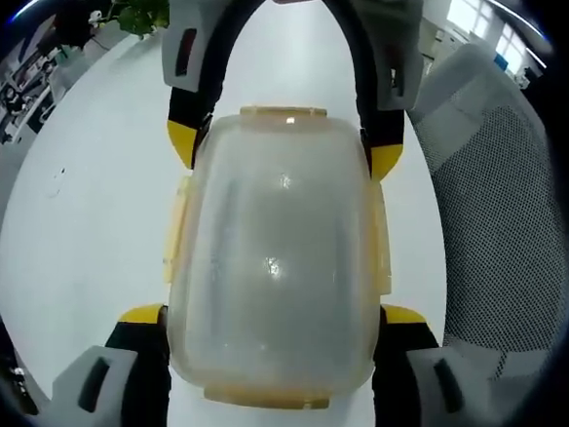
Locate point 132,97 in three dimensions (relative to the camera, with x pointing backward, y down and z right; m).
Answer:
(-0.266, -0.220, -0.288)

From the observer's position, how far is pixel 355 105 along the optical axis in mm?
240

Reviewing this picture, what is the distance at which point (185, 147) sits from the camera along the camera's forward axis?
0.391 ft

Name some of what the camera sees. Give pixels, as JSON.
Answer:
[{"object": "white worktop", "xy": [92, 239]}, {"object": "lidded clear food container", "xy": [277, 259]}]

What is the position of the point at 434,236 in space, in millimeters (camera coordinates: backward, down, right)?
(-173, 24, 156)

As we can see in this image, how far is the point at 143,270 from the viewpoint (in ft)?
0.52

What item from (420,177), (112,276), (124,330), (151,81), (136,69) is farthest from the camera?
(136,69)

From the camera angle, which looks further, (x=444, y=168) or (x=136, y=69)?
(x=136, y=69)

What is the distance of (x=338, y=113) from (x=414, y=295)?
8.75 inches

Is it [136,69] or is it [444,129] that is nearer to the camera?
[444,129]

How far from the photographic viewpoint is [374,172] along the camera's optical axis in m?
0.12

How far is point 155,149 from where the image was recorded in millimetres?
211

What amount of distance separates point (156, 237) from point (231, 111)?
17.2 cm

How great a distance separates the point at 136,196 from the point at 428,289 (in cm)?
31.9

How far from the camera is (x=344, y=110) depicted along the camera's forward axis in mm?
234

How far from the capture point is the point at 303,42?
0.32 metres

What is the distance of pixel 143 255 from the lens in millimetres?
164

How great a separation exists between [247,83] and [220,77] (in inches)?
7.98
